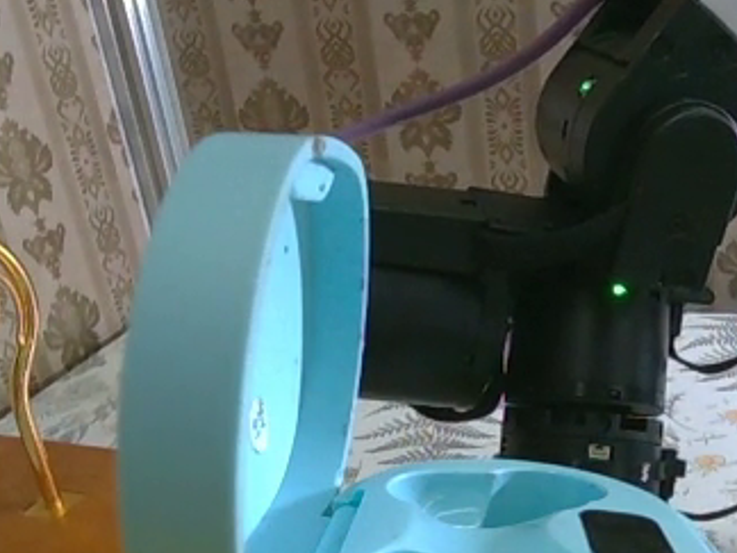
- Could you estimate how far the point at <308, 155> is from the camera in centimetres? Digits only.
= 8.3
- Nearer to camera: the green light @ <617, 290>, or the point at <58, 14>?
= green light @ <617, 290>
- How far is the point at <719, 265> from where the picture was taken in centimetres? Digits only.
= 72.0
- Compute the depth of the point at <37, 230> in camera coordinates. Answer in centimetres. Digits only.
= 75.9
